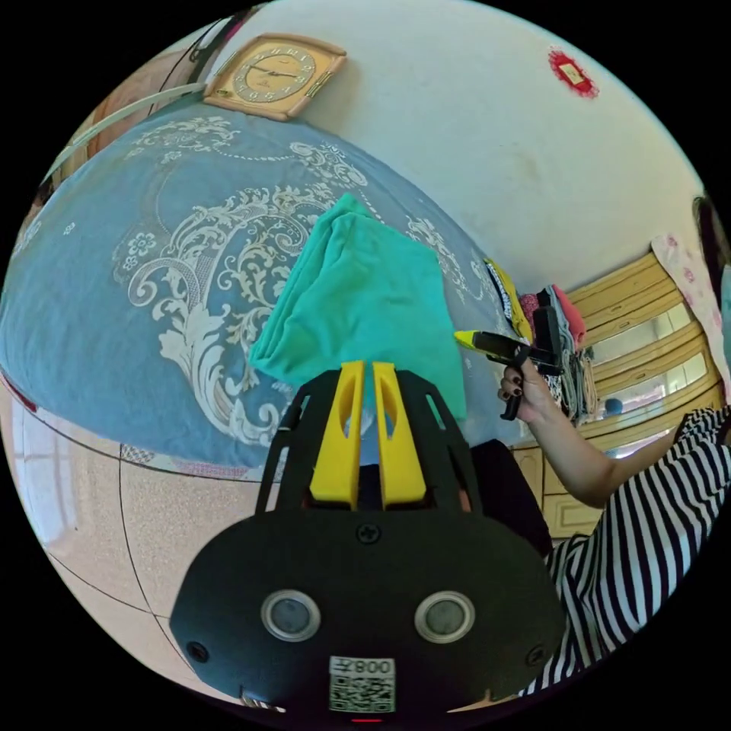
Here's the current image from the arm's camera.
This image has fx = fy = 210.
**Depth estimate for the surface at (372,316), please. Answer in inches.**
About 10.5 in from the camera.

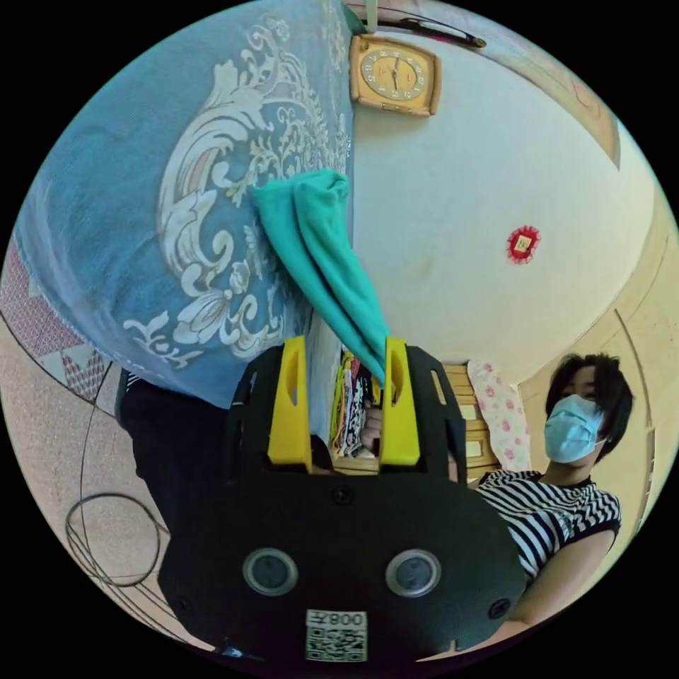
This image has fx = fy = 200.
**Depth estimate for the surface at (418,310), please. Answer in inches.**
About 62.2 in from the camera.

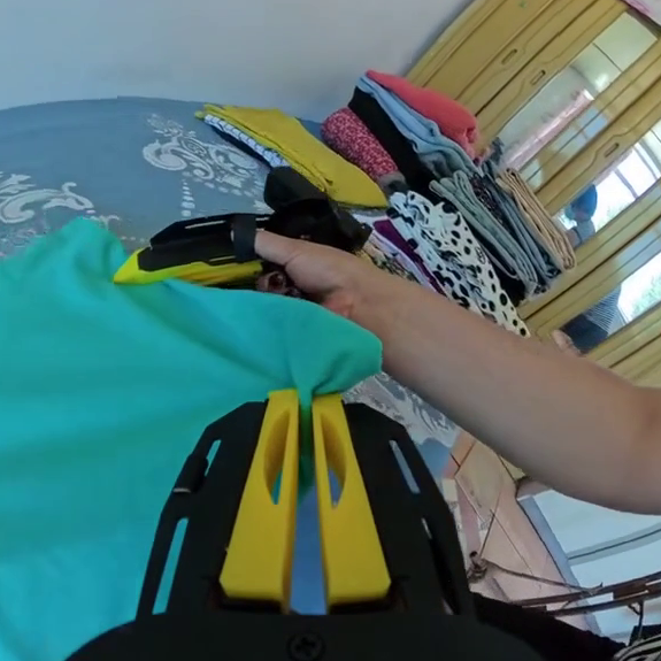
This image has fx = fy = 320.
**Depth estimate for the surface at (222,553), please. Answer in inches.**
About 2.2 in from the camera.

